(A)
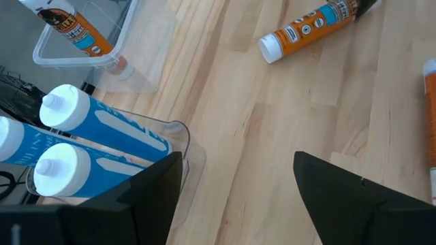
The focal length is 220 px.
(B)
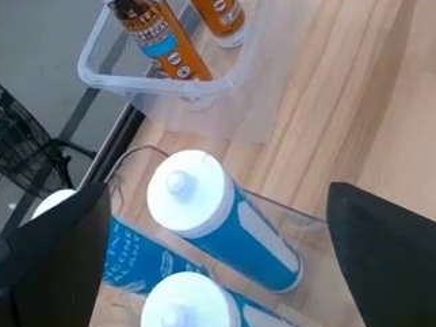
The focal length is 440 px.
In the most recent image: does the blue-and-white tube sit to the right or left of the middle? left
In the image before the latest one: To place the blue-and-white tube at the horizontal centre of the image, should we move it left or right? right
